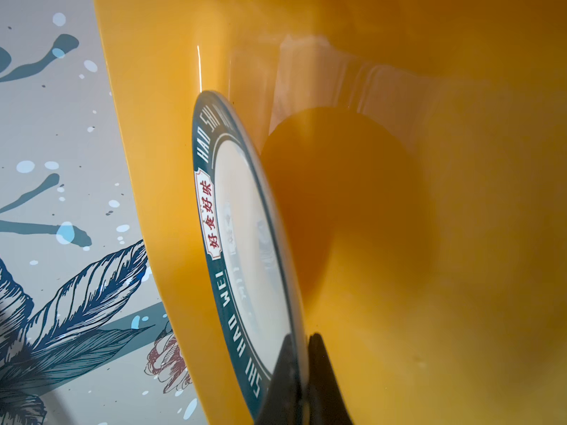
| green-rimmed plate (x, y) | (244,227) |
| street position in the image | not found |
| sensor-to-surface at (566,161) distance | 54 millimeters |
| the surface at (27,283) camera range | 337 millimeters |
